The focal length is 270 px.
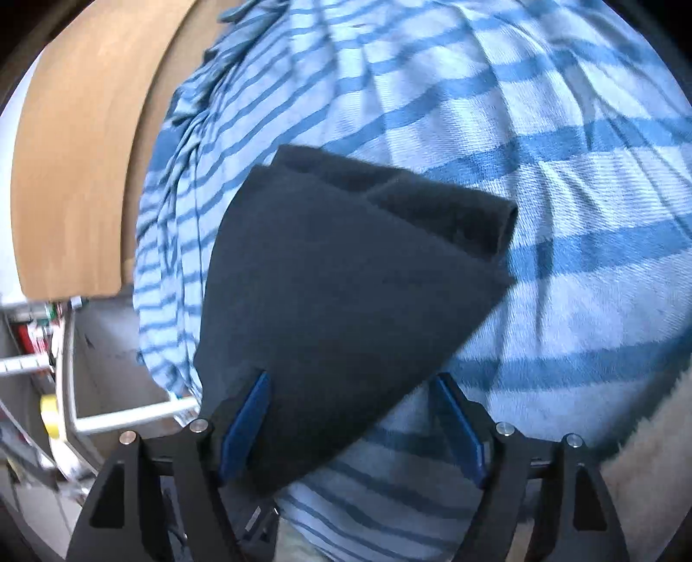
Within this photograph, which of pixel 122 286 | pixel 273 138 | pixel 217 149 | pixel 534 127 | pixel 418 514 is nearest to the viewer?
pixel 534 127

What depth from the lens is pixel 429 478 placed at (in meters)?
0.109

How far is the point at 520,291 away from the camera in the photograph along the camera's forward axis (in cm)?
8.0

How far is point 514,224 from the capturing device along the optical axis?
7.7cm

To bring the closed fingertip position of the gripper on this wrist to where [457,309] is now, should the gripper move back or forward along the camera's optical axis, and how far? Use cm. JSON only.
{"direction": "back", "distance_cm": 3.6}

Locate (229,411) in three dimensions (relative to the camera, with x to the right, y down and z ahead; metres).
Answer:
(-0.041, 0.040, 0.081)

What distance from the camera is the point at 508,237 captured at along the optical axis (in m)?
0.080

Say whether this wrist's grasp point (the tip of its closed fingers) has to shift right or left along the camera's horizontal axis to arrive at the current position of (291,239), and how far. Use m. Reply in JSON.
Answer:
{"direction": "left", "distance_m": 0.030}

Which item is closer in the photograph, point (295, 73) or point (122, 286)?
point (295, 73)

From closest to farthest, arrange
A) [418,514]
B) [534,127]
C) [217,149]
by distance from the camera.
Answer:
[534,127] < [418,514] < [217,149]

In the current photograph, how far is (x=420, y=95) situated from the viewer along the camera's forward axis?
0.296 feet

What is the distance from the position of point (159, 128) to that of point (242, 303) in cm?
54.9

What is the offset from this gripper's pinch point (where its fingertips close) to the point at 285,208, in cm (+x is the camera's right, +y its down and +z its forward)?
(-3.5, -8.5, 0.9)

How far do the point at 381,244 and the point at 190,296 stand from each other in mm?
256

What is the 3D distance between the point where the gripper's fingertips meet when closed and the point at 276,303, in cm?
5.0

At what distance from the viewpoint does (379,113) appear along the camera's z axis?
4.22 inches

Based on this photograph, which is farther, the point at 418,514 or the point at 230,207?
the point at 230,207

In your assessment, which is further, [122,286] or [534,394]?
[122,286]

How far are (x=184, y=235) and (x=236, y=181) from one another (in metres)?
0.127

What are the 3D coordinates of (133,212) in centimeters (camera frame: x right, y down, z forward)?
(-51.5, -20.6, 46.2)

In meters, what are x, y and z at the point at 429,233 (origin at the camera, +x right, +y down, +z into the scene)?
(0.032, -0.025, 0.097)

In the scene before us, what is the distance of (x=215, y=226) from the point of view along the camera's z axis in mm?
231

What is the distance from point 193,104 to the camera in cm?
26.5

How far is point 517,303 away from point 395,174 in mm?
73

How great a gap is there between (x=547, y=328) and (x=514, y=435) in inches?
1.51

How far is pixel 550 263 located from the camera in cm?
7.0

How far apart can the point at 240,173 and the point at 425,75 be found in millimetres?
168
